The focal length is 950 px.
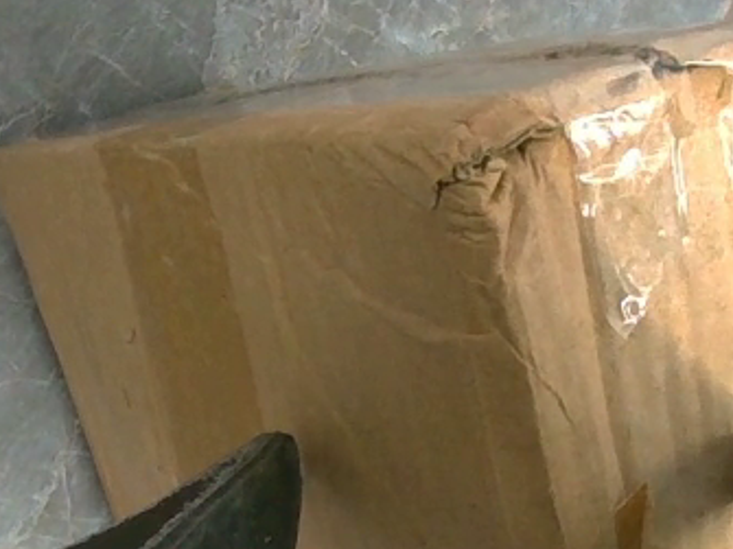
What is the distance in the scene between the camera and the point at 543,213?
11.0cm

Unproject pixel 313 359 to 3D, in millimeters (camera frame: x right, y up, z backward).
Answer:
(-7, -13, -144)

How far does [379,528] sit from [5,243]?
0.16m

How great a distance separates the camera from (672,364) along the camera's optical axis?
0.418 feet

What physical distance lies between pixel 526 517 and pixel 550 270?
32mm

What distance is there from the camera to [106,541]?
0.336 ft

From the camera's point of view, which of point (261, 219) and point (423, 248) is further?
point (261, 219)

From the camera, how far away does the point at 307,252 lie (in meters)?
0.14

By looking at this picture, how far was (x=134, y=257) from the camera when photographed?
0.630ft

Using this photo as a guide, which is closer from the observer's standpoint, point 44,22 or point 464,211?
point 464,211

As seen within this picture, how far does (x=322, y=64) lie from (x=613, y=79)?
0.20 meters

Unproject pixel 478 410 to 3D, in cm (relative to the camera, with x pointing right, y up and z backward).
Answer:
(1.4, -1.7, -11.6)

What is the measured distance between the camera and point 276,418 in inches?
6.38

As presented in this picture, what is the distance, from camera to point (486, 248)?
0.351 feet

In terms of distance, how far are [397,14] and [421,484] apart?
230 millimetres

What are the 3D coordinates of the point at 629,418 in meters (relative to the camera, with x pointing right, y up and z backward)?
(0.035, -0.019, -0.122)

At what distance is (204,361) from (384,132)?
78mm

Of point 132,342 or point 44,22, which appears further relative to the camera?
point 44,22

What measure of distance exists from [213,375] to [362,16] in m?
0.18

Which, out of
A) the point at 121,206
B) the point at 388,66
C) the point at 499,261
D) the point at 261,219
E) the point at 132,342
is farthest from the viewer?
the point at 388,66

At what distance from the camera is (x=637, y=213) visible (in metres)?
0.12

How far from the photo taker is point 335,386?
0.465ft

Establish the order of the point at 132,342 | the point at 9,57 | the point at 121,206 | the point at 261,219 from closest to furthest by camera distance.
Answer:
the point at 261,219 < the point at 121,206 < the point at 132,342 < the point at 9,57
